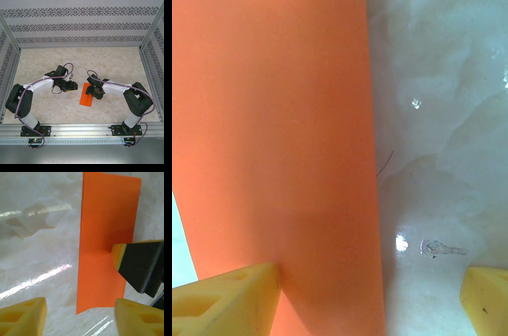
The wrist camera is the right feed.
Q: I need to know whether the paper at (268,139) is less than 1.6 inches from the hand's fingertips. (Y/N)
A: N
